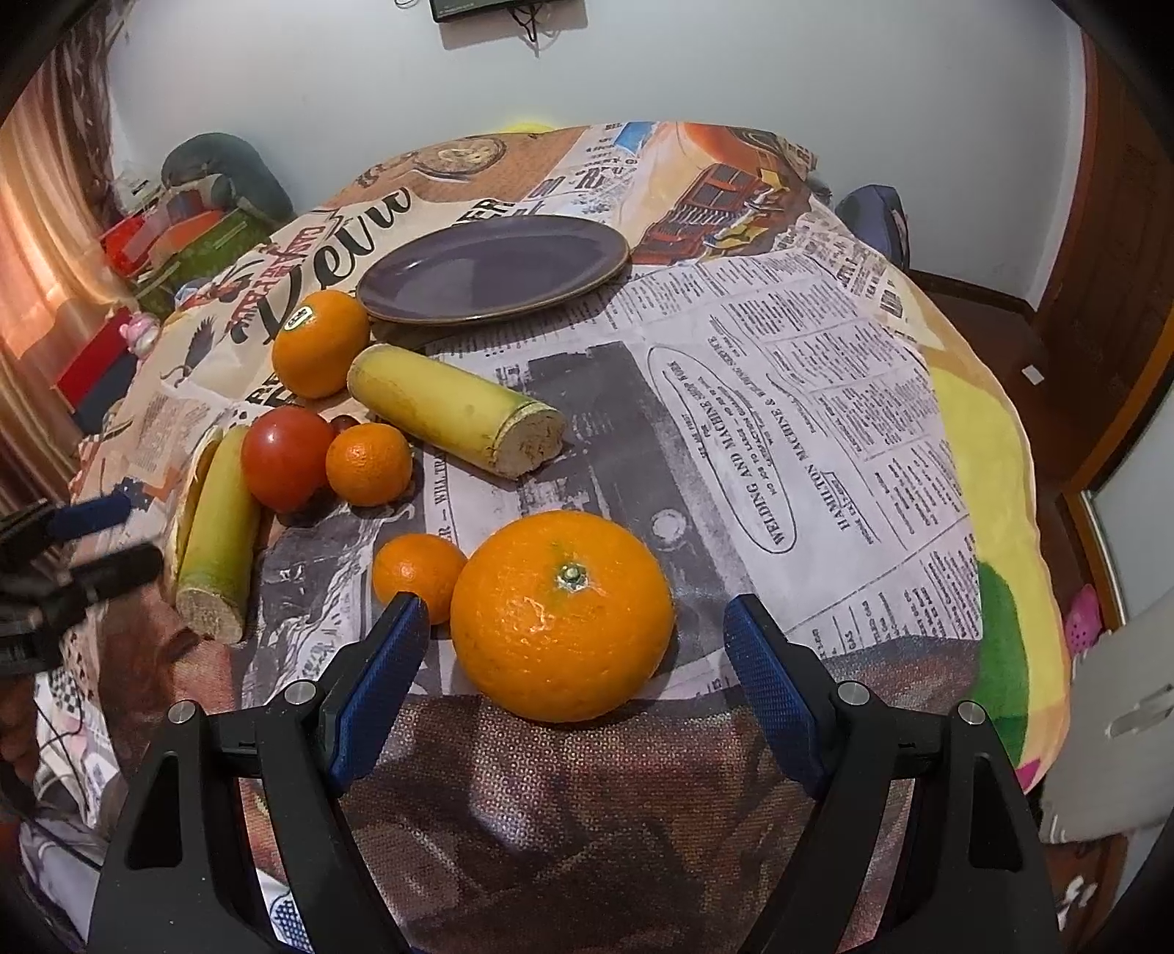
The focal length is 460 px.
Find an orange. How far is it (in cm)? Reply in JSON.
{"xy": [562, 617], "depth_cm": 10.8}
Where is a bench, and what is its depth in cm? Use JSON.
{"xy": [808, 412], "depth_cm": 18.8}
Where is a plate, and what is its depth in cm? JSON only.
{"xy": [492, 268], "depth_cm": 30.4}
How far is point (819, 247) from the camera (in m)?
0.28
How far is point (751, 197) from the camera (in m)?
0.36
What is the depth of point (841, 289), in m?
0.25
